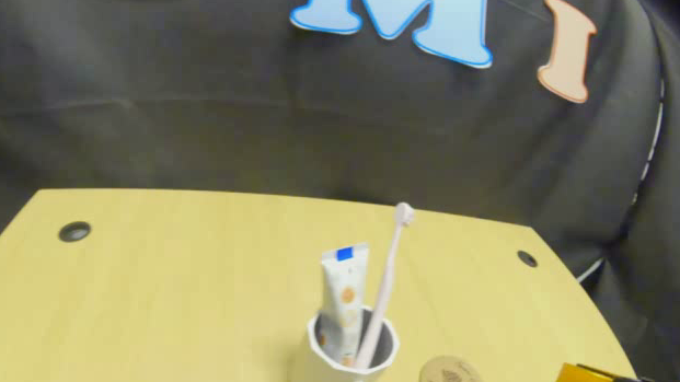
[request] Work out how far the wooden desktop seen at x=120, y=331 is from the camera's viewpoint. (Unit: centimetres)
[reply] approximately 29.6 cm
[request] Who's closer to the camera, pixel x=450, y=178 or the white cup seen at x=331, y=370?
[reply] the white cup seen at x=331, y=370
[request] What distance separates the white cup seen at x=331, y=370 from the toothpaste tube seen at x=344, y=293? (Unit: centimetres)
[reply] approximately 7.0 cm
